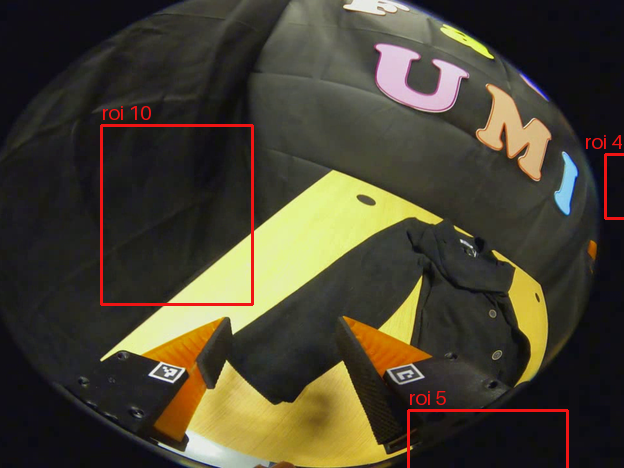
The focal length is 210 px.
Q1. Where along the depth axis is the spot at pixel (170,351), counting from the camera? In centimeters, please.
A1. 7.3cm

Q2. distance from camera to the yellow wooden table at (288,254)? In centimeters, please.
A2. 29.1cm

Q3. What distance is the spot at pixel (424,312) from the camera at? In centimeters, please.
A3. 24.7cm

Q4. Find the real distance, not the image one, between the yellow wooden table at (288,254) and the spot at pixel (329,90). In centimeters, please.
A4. 67.3cm

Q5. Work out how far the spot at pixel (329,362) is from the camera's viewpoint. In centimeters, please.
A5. 17.7cm

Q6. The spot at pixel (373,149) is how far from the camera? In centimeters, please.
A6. 63.4cm

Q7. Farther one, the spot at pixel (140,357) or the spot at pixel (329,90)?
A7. the spot at pixel (329,90)

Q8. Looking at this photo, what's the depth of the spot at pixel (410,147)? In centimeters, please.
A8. 58.1cm

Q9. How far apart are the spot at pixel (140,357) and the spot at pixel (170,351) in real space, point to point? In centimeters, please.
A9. 2.1cm

